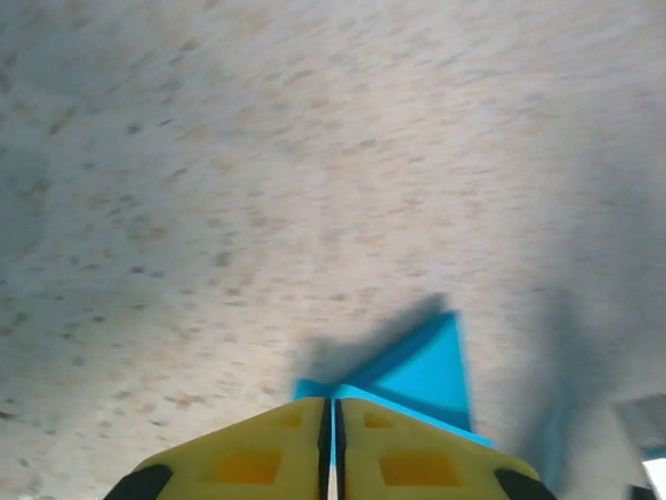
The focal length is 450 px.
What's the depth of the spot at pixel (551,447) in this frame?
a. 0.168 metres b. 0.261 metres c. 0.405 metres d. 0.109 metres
b
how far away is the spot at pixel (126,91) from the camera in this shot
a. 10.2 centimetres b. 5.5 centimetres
a
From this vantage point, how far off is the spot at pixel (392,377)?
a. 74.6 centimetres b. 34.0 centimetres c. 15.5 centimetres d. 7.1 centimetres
c
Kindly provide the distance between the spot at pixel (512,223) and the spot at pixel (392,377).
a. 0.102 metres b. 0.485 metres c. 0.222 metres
a
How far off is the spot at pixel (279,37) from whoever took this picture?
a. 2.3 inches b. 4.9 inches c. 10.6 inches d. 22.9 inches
b
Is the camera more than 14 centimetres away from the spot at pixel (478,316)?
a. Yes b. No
a
